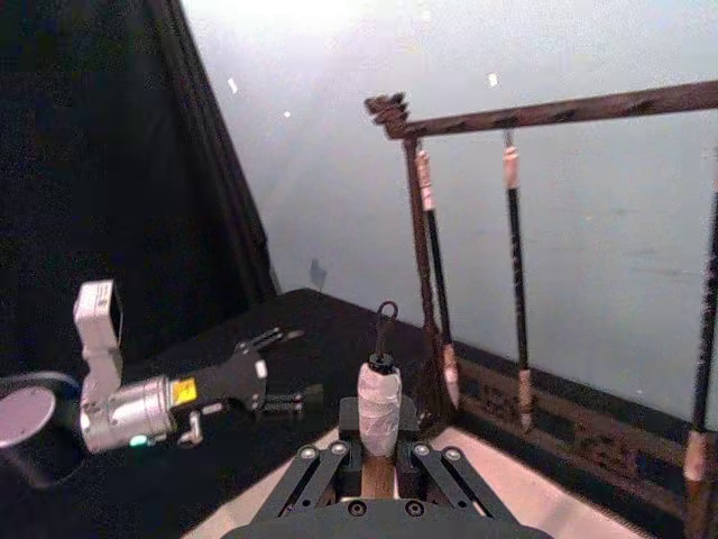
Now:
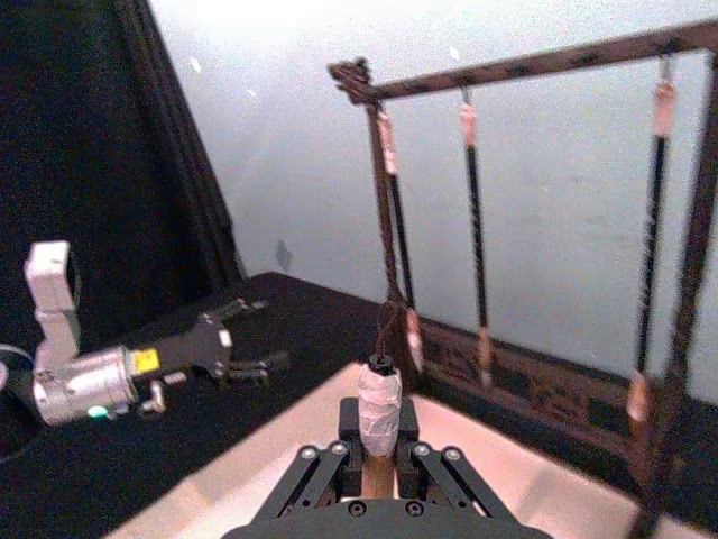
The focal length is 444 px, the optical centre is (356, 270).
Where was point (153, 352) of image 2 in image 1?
[191, 382]
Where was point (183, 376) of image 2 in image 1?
[219, 407]
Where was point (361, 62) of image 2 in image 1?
[399, 98]
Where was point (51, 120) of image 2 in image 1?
[97, 144]
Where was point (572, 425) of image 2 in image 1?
[620, 475]
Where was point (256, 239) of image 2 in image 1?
[290, 257]
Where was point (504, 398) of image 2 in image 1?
[545, 440]
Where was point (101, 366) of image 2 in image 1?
[142, 397]
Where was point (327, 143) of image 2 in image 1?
[361, 165]
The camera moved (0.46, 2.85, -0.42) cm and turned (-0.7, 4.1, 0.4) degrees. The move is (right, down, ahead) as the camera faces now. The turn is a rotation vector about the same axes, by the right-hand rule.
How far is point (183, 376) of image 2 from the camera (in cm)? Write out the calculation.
In image 1: (219, 407)
Lens distortion: small
With the camera's turn undone = (219, 407) rotated by (0.7, -4.1, -0.4) degrees = (185, 406)
Shift in y = 406 - 376 = 30 px
Pixels from centre = 406 - 270 = 136 px
Depth = (focal length * move down - pixels from centre * move ahead) / shift = (444 * 2.85 - 136 * (-0.42)) / 30 = (1265.4 - (-57.12)) / 30 = 1322.52 / 30 = 44.1 cm
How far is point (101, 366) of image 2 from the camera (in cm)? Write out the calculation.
In image 1: (142, 397)
Lens distortion: small
With the camera's turn undone = (142, 397) rotated by (0.7, -4.1, -0.4) degrees = (103, 398)
Shift in y = 398 - 366 = 32 px
Pixels from centre = 398 - 270 = 128 px
Depth = (focal length * move down - pixels from centre * move ahead) / shift = (444 * 2.85 - 128 * (-0.42)) / 32 = (1265.4 - (-53.76)) / 32 = 1319.16 / 32 = 41.2 cm
